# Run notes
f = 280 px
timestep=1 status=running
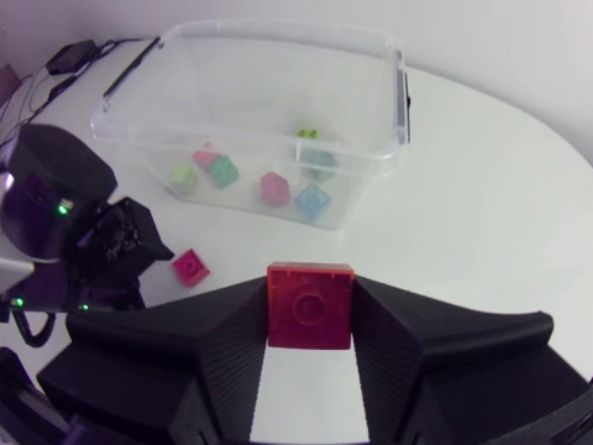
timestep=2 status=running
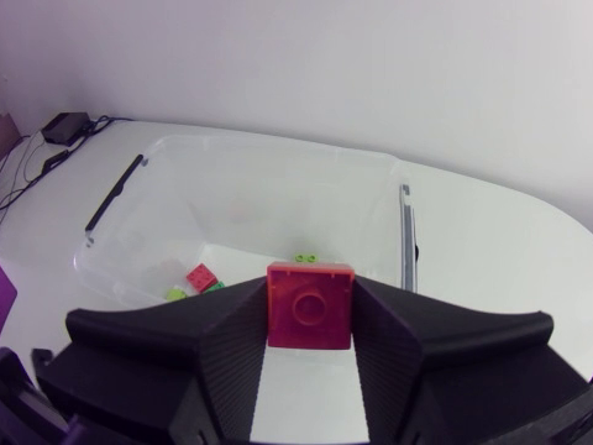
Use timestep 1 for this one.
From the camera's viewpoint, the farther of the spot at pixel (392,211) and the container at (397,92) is the spot at pixel (392,211).
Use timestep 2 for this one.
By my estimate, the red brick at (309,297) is 9.6 cm from the camera.
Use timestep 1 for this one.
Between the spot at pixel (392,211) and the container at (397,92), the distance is 16.8 cm.
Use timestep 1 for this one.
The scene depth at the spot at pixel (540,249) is 30.5 cm.
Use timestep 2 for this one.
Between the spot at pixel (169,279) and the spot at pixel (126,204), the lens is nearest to the spot at pixel (126,204).
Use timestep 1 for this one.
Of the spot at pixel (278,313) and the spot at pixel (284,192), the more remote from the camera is the spot at pixel (284,192).
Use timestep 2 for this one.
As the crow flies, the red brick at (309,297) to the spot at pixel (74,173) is 76.3 cm.
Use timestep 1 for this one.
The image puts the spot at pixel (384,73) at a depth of 25.8 cm.
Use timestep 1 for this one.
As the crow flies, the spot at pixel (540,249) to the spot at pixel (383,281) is 26.8 cm.
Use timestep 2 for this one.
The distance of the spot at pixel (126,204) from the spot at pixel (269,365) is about 24.1 cm.
